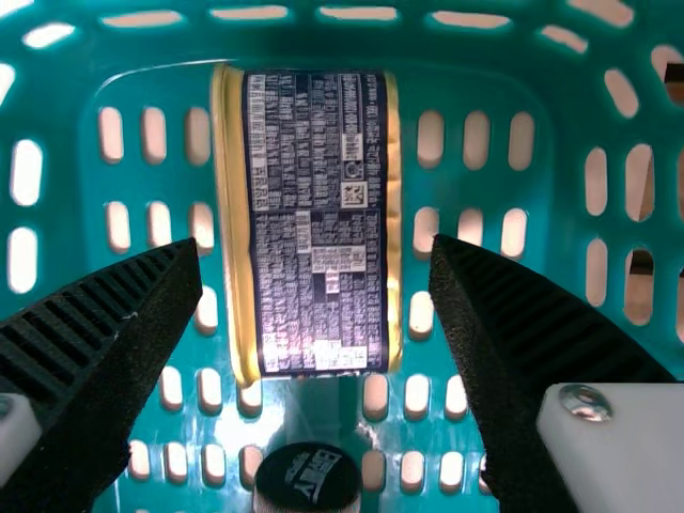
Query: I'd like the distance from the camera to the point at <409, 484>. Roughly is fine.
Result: 19cm
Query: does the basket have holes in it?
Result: Yes, lots of oval slots.
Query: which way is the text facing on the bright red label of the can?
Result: The label isn't red, it's dark navy with small pale text running sideways.
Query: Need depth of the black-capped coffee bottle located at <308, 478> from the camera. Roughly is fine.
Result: 15cm
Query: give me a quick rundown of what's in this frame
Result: A gold-edged can with a dark label and a black-capped container sit in a teal slotted plastic basket, with two black ridged gripper fingers reaching in from the sides.
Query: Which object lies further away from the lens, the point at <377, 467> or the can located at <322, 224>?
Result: the point at <377, 467>
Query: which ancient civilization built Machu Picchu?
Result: The Inca built Machu Picchu in the 15th century, so it's not actually ancient.
